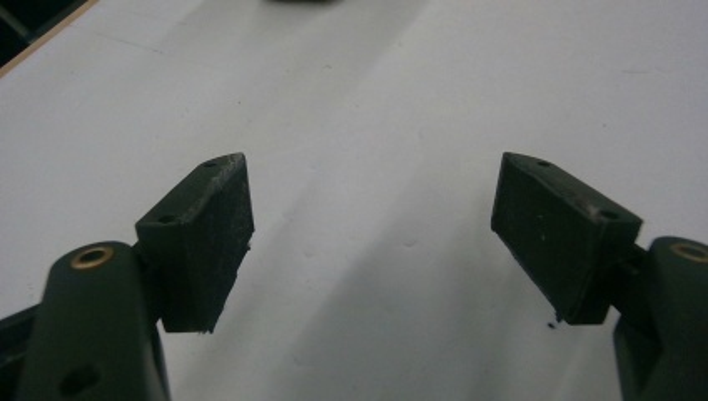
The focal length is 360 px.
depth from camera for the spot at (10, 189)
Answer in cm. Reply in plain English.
Measured from the camera, the spot at (10, 189) is 21.1 centimetres away.
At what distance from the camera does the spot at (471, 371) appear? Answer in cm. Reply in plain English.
In this image, the depth of the spot at (471, 371) is roughly 10.0 centimetres.
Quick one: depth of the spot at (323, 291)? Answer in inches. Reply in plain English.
In camera coordinates, the spot at (323, 291) has a depth of 4.9 inches.
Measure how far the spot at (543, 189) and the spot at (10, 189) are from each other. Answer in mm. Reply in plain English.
A string stretched from the spot at (543, 189) to the spot at (10, 189) would measure 276 millimetres.
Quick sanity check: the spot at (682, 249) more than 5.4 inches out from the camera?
Nope
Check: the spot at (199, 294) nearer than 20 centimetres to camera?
Yep
